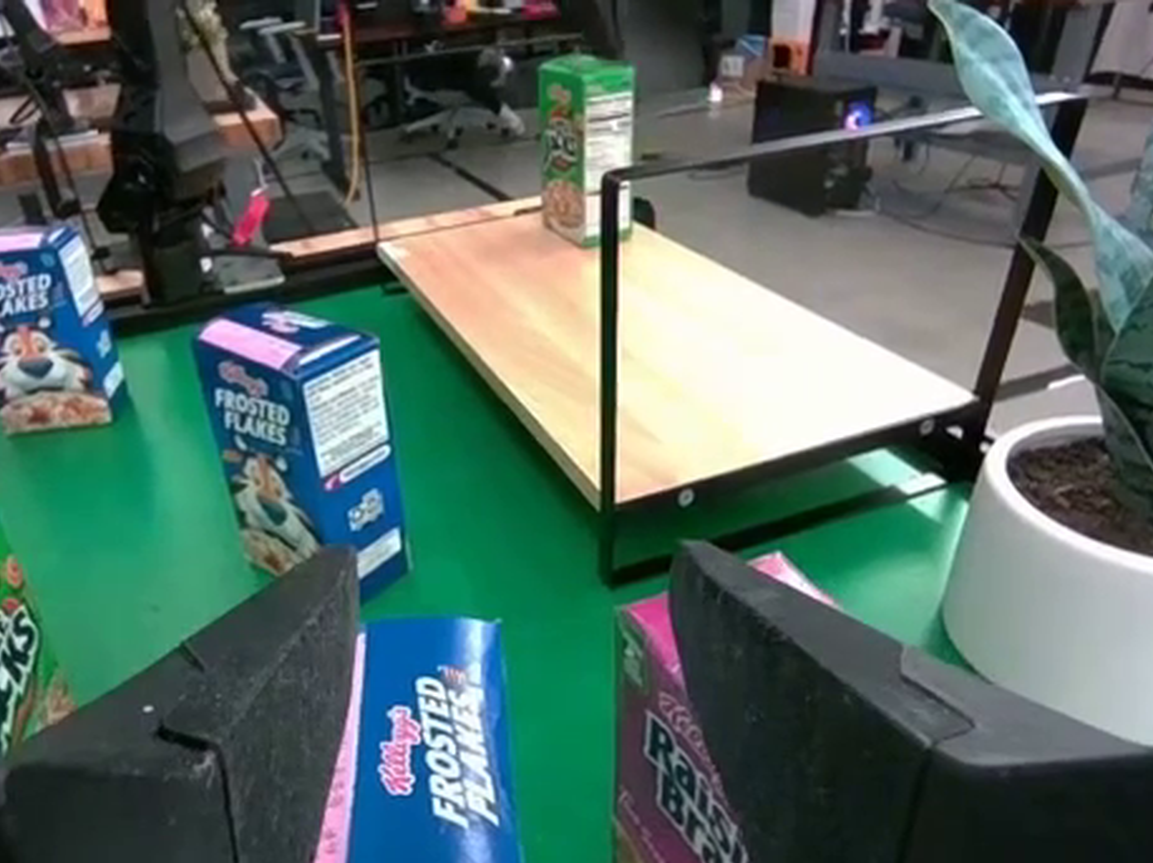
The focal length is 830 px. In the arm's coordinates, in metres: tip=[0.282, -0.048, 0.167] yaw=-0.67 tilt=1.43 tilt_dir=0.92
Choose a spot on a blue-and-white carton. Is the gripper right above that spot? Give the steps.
Blue-and-white carton: at (426, 771)
Where the gripper would land: below the image
Error right in the image: about -0.020 m
Error up in the image: about 0.011 m
Image right, in the arm's axes = (cos(yaw), sin(yaw)) = (cos(-0.67), sin(-0.67)) = (0.784, -0.621)
Image up, in the arm's axes = (-sin(yaw), cos(yaw)) = (0.621, 0.784)
Move = error right * image right + error up * image up = -0.020 * (0.784, -0.621) + 0.011 * (0.621, 0.784) = (-0.009, 0.021) m
New position = tip + move = (0.282, -0.048) + (-0.009, 0.021) = (0.273, -0.027) m
Distance to move = sqrt((-0.009)^2 + 0.021^2) = 0.023 m
Lined up (within 0.02 m)? 0.023 >= 0.02, so no
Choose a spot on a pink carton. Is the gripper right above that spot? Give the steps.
Pink carton: at (668, 781)
Where the gripper would land: below the image
Error right in the image: about 0.029 m
Error up in the image: about 0.036 m
Image right, in the arm's axes = (cos(yaw), sin(yaw)) = (cos(-0.67), sin(-0.67)) = (0.784, -0.621)
Image up, in the arm's axes = (-sin(yaw), cos(yaw)) = (0.621, 0.784)
Move = error right * image right + error up * image up = 0.029 * (0.784, -0.621) + 0.036 * (0.621, 0.784) = (0.045, 0.010) m
New position = tip + move = (0.282, -0.048) + (0.045, 0.010) = (0.327, -0.038) m
Distance to move = sqrt(0.045^2 + 0.010^2) = 0.046 m
Lined up (within 0.02 m)? 0.046 >= 0.02, so no
